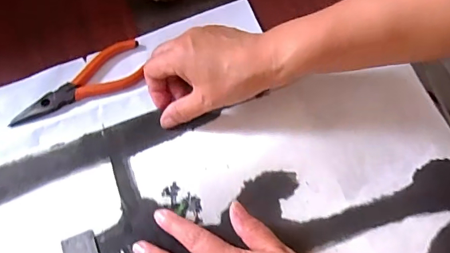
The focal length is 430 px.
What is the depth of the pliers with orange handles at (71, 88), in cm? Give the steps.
Endpoints: (9, 123), (143, 69)
Physical span ≈ 14.8 cm
Span in pixels = √((143 − 9)² + (123 − 69)²) = 144 px
Distance = focal length × physical span / span in pixels = 430 × 14.8 / 144 = 44.2 cm
